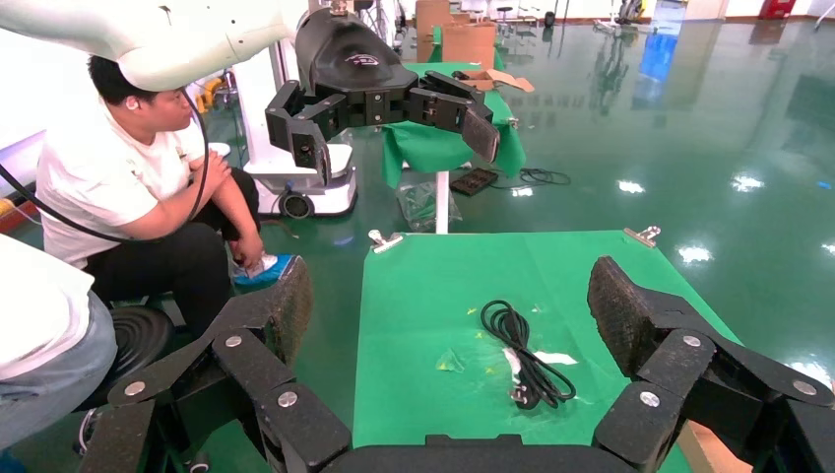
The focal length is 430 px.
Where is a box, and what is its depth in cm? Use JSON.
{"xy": [468, 38], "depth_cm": 262.3}
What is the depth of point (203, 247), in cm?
126.1
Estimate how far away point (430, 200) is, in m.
2.420
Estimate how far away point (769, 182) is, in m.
2.500
